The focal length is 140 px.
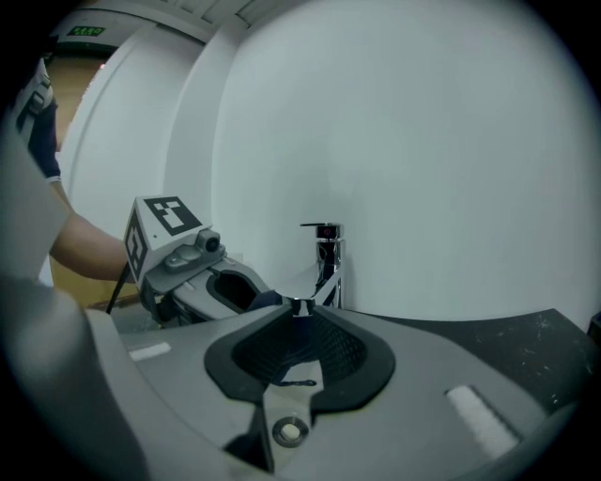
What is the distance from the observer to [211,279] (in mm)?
124

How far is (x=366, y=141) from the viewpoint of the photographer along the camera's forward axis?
0.225 metres

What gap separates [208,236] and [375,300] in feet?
0.957

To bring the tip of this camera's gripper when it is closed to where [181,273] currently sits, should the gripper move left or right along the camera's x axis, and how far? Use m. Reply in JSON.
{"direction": "left", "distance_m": 0.103}

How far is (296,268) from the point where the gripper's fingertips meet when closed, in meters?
0.228

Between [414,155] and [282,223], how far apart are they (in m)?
0.309

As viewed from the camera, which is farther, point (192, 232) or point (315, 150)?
point (315, 150)

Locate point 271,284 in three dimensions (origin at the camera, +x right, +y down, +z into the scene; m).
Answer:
(-0.085, 0.129, 0.383)

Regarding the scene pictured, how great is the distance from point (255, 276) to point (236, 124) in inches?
22.75

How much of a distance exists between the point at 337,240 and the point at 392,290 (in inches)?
6.04

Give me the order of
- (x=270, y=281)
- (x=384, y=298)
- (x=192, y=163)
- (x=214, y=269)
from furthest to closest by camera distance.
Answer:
(x=192, y=163) > (x=270, y=281) > (x=384, y=298) > (x=214, y=269)

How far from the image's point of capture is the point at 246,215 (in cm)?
41.3

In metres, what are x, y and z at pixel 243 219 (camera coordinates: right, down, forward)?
(-0.183, -0.059, 0.422)

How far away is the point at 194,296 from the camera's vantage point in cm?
9.8

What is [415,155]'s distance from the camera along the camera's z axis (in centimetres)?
18.4

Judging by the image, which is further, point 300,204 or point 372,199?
point 300,204

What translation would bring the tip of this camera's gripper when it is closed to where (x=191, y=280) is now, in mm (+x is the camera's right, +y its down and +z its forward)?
(-96, -14, 2)

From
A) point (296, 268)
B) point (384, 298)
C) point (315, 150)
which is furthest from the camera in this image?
point (296, 268)

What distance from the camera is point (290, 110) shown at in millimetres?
302

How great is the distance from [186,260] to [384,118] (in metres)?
0.374

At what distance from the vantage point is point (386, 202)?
0.728ft

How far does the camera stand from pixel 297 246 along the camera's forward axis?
1.077ft

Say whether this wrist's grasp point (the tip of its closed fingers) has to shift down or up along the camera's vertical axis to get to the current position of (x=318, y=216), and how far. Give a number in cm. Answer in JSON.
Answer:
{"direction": "up", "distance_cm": 9.9}

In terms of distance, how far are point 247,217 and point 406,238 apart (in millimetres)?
403

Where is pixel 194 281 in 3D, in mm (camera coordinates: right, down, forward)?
(-100, 40, 110)

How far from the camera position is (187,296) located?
94mm

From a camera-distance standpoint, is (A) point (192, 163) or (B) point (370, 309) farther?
(A) point (192, 163)
